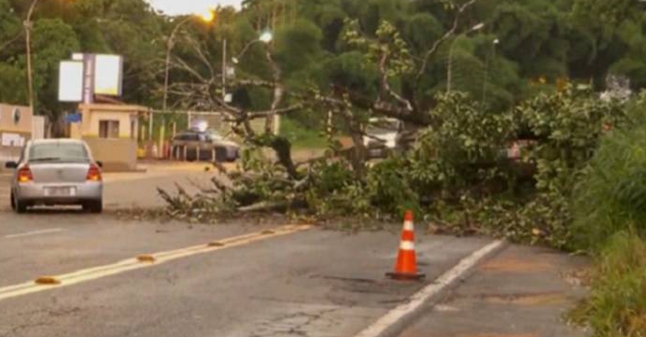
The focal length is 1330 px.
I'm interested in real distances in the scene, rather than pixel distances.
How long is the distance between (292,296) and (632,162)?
4969 mm

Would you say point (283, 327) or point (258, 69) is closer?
point (283, 327)

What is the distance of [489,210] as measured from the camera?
23217mm

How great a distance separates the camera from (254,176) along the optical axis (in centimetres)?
2560

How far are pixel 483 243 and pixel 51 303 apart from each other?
1030 cm

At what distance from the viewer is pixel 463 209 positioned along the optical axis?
928 inches

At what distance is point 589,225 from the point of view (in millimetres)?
16806

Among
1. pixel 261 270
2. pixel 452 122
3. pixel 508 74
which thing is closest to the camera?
pixel 261 270

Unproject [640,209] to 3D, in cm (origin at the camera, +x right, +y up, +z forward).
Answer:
(361, -47, 1521)

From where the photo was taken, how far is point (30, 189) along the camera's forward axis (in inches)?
1006

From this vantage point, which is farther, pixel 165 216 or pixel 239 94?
pixel 239 94

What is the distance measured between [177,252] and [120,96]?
59.6 metres

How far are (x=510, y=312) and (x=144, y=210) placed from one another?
47.5 ft

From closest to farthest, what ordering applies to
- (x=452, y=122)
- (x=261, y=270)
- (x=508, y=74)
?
1. (x=261, y=270)
2. (x=452, y=122)
3. (x=508, y=74)

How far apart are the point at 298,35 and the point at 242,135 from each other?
116 ft

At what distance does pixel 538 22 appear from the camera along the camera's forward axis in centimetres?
6049

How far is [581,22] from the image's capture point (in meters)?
49.0

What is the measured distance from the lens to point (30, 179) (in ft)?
84.0

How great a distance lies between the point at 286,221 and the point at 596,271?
1115 cm

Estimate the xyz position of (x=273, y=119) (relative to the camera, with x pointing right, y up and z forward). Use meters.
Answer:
(-1.02, 1.01, 27.67)

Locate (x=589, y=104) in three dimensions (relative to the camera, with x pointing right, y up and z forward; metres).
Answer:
(4.40, 1.07, 22.06)

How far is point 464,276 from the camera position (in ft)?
50.0

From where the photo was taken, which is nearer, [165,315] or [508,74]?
[165,315]
